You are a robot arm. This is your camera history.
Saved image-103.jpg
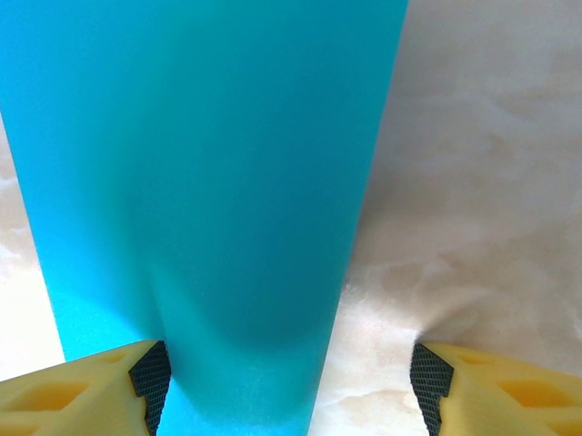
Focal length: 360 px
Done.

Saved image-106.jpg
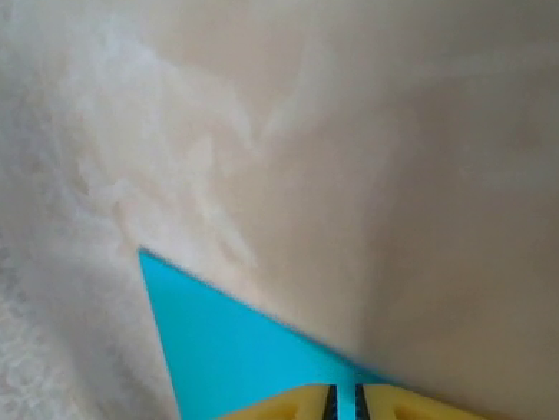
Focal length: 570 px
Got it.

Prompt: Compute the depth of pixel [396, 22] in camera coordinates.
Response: 0.065 m

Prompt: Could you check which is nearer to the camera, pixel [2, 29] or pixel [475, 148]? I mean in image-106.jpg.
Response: Pixel [475, 148]

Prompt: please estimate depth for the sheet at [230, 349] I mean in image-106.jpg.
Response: 0.131 m

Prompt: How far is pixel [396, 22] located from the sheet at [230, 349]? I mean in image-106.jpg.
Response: 0.089 m

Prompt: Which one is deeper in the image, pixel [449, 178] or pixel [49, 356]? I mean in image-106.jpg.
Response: Pixel [49, 356]

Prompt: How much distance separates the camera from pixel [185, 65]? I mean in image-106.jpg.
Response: 0.101 m

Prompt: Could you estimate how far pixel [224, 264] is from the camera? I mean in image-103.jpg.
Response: 0.087 m

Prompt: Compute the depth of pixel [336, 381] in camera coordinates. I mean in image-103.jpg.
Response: 0.101 m

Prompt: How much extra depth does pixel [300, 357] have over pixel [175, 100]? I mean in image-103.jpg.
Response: 0.022 m

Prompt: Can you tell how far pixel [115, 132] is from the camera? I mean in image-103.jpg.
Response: 0.080 m

